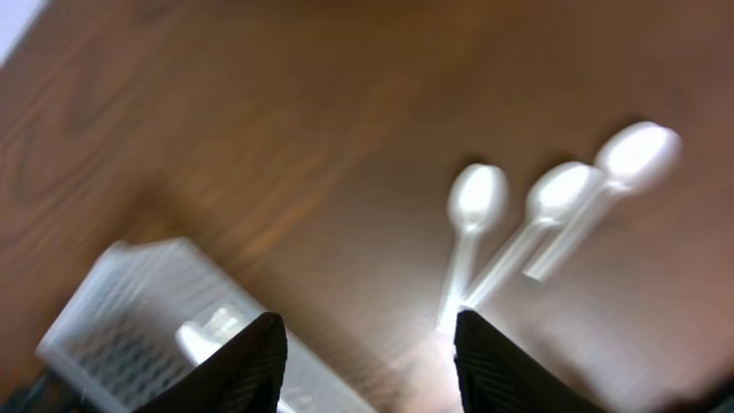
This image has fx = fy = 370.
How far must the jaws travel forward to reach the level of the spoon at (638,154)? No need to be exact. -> 25 centimetres more.
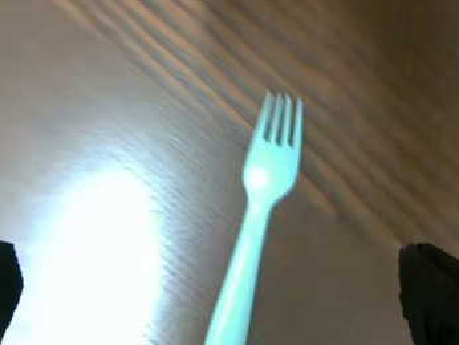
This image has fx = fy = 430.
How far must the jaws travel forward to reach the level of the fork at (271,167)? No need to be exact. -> 11 centimetres more.
